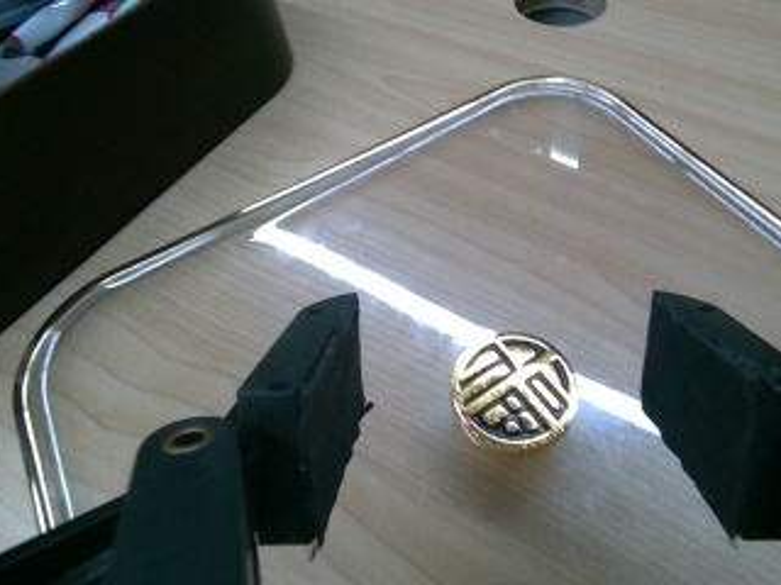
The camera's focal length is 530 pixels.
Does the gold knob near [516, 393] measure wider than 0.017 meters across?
yes
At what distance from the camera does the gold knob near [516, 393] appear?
~155 millimeters
